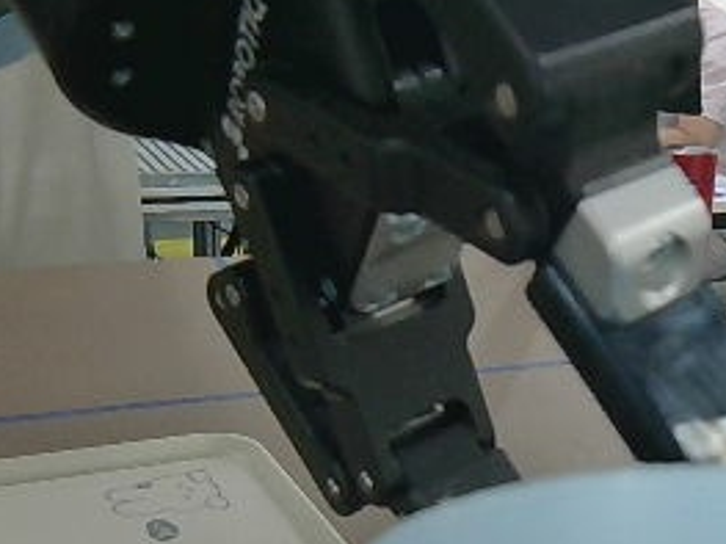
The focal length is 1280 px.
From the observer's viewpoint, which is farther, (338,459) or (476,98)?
(338,459)

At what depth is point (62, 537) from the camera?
0.727 meters

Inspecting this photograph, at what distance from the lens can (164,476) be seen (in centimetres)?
80.7

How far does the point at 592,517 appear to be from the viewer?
119 millimetres

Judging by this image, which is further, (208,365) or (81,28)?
(208,365)

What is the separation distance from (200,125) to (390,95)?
0.199 feet

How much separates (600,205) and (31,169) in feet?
5.616

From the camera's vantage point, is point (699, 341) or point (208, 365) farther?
point (208, 365)

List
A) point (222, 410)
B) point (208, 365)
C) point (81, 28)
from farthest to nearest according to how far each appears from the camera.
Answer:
point (208, 365), point (222, 410), point (81, 28)

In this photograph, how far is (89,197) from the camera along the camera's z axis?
1.846 m

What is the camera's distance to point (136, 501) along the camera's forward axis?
0.771 metres

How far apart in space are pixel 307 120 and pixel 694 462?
91mm

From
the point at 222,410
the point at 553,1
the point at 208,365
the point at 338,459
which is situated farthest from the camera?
the point at 208,365

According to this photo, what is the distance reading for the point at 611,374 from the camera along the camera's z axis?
0.622ft

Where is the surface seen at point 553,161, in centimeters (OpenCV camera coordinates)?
(2.8, -1.6, 18.6)

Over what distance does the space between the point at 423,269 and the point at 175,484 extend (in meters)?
0.564

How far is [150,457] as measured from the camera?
2.723 ft

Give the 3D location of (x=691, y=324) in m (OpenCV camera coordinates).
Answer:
(0.050, 0.008, 0.190)

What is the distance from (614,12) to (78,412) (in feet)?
2.541

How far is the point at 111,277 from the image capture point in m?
1.247

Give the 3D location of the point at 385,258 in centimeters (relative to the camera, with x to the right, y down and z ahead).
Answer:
(0.4, -0.3, 25.0)

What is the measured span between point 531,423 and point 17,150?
111.7cm

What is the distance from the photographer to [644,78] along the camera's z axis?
18.7 centimetres
